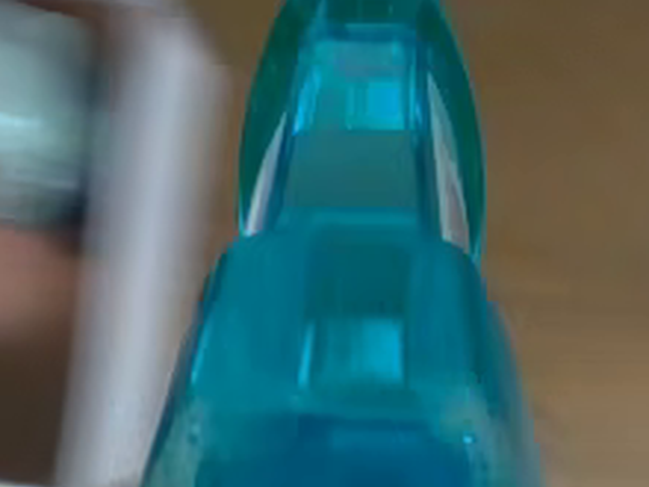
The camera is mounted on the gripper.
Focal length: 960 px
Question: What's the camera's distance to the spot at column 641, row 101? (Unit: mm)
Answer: 430 millimetres from the camera.

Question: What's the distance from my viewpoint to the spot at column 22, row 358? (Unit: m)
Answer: The camera is 0.442 metres from the spot at column 22, row 358.

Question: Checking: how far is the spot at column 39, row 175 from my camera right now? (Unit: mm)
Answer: Roughly 348 millimetres from the viewpoint.

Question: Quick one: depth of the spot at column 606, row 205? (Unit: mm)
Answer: 425 millimetres or so.

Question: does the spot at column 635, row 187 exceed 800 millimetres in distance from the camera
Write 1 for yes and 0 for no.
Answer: 0

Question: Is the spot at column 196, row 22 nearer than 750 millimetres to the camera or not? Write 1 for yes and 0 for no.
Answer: 1

